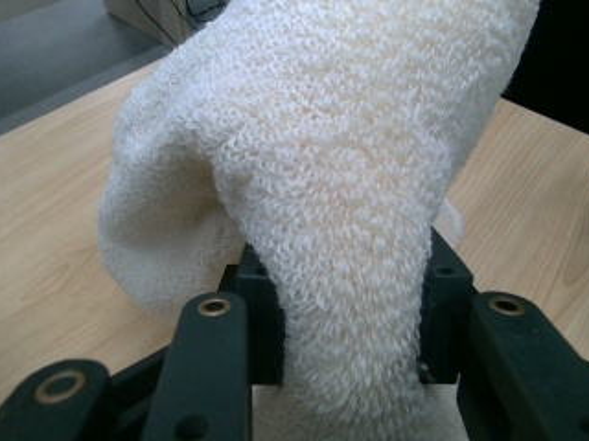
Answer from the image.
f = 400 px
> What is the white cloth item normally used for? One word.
Drying
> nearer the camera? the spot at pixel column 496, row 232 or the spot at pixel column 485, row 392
spot at pixel column 485, row 392
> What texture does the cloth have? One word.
Looped
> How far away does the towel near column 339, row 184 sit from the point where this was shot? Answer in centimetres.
7.6
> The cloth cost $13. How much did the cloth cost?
The cloth cost $13.
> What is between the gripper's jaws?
A white terry cloth is between the gripper's jaws.
